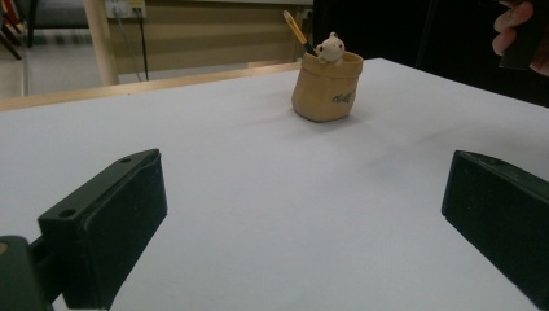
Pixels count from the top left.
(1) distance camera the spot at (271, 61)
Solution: ~1994 millimetres
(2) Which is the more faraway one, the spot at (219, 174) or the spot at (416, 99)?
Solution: The spot at (416, 99)
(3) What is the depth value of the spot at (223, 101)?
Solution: ~393 millimetres
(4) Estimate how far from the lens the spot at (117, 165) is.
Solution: ~78 millimetres
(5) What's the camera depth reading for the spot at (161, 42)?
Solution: ~1497 millimetres
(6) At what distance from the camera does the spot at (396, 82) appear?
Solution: ~546 millimetres
